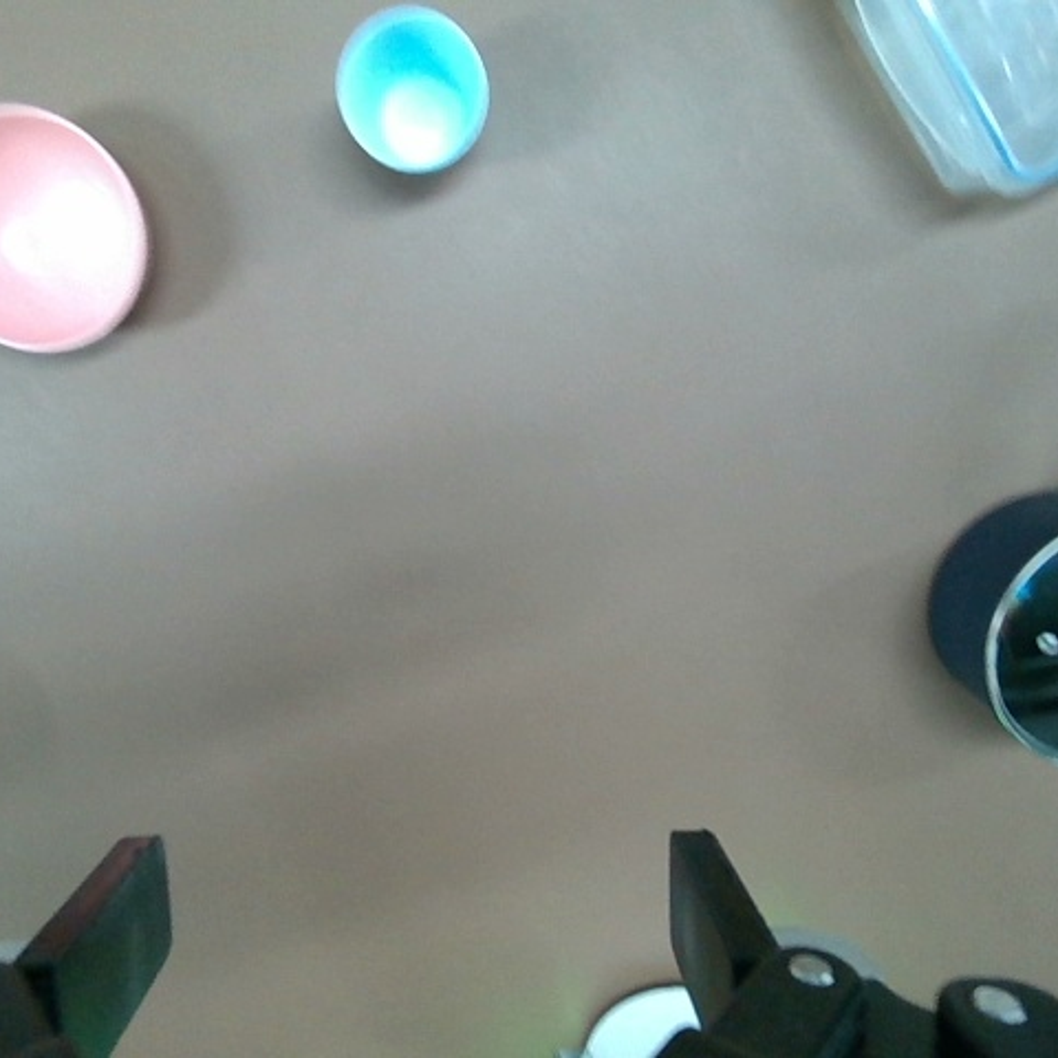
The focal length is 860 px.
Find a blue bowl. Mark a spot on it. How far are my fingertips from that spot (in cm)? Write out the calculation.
Where the fingertips would meet: pixel (423, 843), depth ≈ 16.4 cm
Blue bowl: pixel (413, 78), depth ≈ 50.9 cm
Ahead = object depth − fingertip depth = 50.9 − 16.4 = 34.5 cm
Right of the fingertips ≈ -2.9 cm
Down from the fingertips ≈ -33.3 cm
Distance = √(ahead² + right² + down²) = √(34.5² + (-2.9)² + (-33.3)²) = 48.0 cm
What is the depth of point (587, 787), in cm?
63.8
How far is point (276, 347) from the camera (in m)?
0.557
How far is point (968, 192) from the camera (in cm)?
52.1
